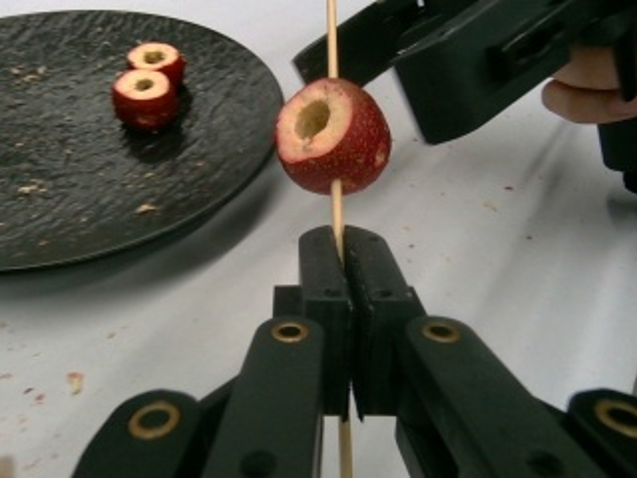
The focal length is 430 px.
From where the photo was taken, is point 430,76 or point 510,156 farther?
point 510,156

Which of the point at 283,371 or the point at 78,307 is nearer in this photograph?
the point at 283,371

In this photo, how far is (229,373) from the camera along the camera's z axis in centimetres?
14.5

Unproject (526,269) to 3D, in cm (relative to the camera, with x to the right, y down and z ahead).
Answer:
(9.0, 1.3, 19.3)

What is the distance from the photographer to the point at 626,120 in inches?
7.33

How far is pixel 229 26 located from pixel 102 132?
0.537ft

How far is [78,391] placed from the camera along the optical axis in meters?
0.134

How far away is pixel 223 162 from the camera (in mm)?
189

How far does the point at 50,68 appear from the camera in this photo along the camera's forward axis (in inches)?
9.22

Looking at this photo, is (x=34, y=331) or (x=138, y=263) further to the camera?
(x=138, y=263)

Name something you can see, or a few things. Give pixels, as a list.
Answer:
- skewer [331,30]

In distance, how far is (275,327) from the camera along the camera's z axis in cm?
7.2

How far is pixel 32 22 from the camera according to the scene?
24.8cm

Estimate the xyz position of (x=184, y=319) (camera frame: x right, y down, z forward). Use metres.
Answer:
(-0.050, 0.030, 0.156)

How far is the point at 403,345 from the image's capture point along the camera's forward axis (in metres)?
0.072

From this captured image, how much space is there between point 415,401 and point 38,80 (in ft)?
0.843

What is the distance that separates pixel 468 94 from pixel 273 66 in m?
0.214

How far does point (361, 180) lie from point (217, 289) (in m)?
0.090
